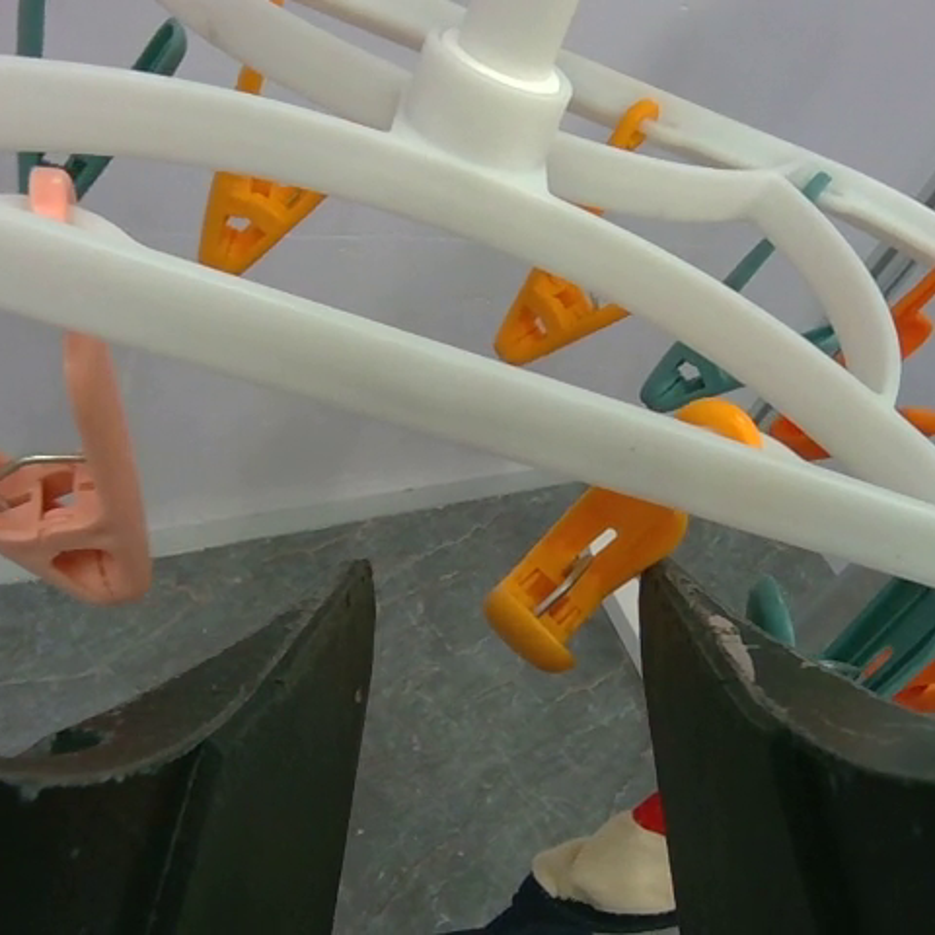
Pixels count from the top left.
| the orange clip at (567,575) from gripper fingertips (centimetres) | 2 |
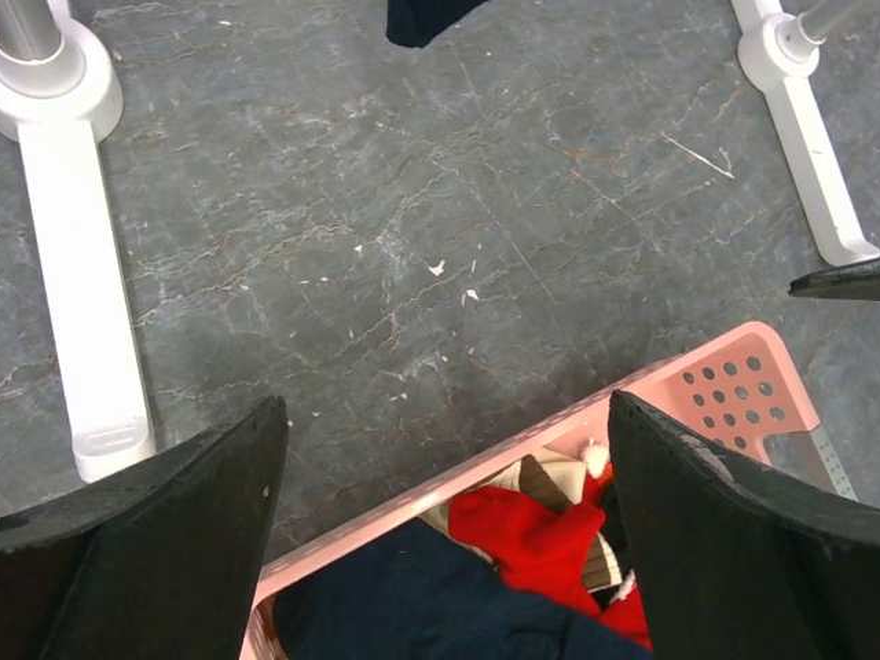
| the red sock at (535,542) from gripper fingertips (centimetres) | 15 |
